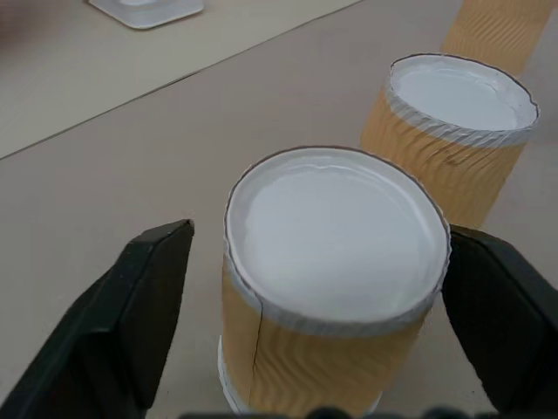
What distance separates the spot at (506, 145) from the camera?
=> approximately 0.117 m
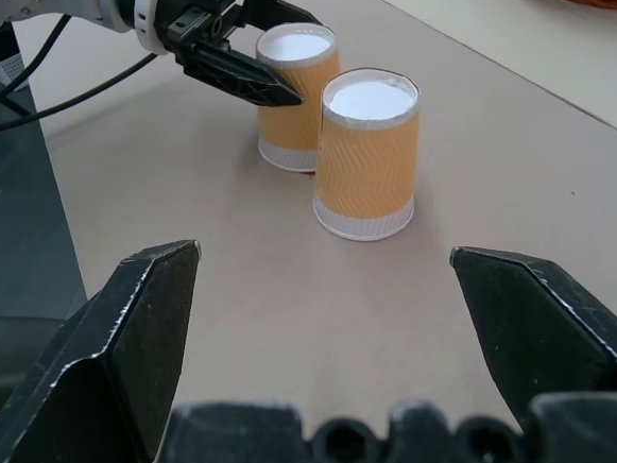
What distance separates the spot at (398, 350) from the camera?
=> approximately 0.225 m
